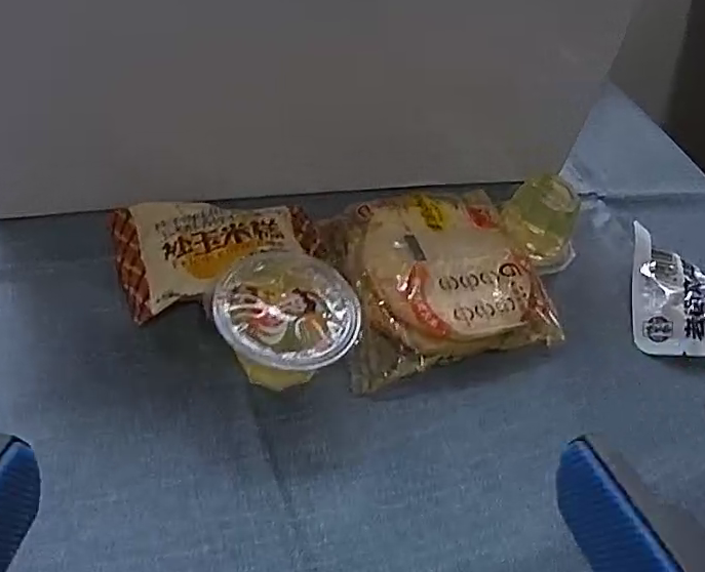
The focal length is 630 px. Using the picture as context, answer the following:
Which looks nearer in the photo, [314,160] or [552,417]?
[552,417]

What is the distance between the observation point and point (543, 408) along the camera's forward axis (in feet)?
0.768

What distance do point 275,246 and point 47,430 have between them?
0.105 metres

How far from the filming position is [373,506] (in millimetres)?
195

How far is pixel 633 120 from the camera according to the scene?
0.410m

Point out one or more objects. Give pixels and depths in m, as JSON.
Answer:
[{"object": "white box", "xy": [284, 80], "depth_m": 0.229}, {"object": "jelly cup", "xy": [286, 319], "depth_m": 0.198}, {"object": "orange rice-cake packet", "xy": [202, 254], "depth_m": 0.221}, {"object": "round cracker packet", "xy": [448, 290], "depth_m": 0.238}]

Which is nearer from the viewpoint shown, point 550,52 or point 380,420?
point 380,420

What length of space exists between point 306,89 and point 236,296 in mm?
89

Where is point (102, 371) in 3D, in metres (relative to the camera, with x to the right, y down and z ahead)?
(-0.085, 0.030, 0.203)

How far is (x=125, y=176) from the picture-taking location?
0.788 ft

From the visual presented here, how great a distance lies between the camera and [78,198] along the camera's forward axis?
240 millimetres

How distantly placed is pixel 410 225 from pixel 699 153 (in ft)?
2.686

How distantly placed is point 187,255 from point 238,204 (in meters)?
0.056

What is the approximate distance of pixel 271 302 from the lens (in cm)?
20.1

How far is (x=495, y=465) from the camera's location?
21.4 cm

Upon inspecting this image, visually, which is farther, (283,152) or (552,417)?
(283,152)

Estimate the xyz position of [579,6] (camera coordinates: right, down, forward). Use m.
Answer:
(0.101, -0.119, 0.243)

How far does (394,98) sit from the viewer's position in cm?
25.3
